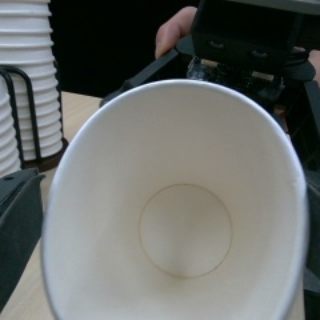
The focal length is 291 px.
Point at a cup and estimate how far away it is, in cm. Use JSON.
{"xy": [182, 227], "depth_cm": 12.4}
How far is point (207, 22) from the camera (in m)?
0.129
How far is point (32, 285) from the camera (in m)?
0.225
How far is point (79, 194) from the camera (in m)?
0.105
